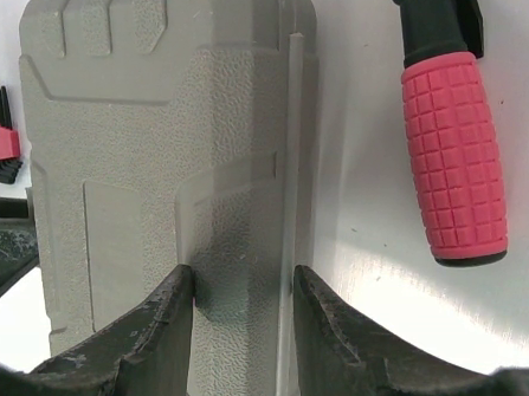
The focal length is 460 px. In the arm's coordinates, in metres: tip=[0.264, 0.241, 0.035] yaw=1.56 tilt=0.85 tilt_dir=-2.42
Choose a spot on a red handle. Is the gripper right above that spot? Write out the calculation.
Red handle: pixel (449, 117)
Where the gripper would land: (245, 273)
Error right in the picture ≈ 0.052 m
Error up in the picture ≈ 0.052 m
Picture right, in the arm's axes = (cos(yaw), sin(yaw)) = (cos(1.56), sin(1.56)) = (0.011, 1.000)
Picture up, in the arm's axes = (-sin(yaw), cos(yaw)) = (-1.000, 0.011)
Move = error right * picture right + error up * picture up = 0.052 * (0.011, 1.000) + 0.052 * (-1.000, 0.011) = (-0.051, 0.053) m
Target = tip + move = (0.264, 0.241) + (-0.051, 0.053) = (0.213, 0.294) m
Length of the move = sqrt((-0.051)^2 + 0.053^2) = 0.074 m
Lined up (within 0.02 m)? 0.074 >= 0.02, so no
